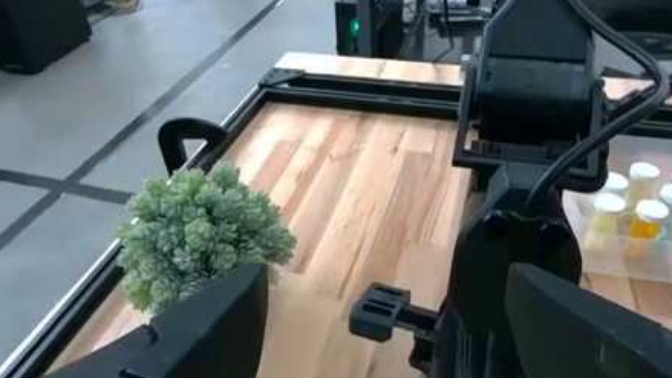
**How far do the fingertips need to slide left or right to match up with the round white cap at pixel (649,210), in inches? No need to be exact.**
About 10 in to the right.

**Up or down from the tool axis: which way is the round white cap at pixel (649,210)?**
The gripper should go down.

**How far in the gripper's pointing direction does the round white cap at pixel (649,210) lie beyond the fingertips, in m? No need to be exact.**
About 0.33 m along the axis.

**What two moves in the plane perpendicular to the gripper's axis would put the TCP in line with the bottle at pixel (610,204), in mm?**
It's 234 mm to the right and 107 mm down in the gripper's frame.

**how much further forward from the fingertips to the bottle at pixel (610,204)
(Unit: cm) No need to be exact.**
Close to 34 cm.

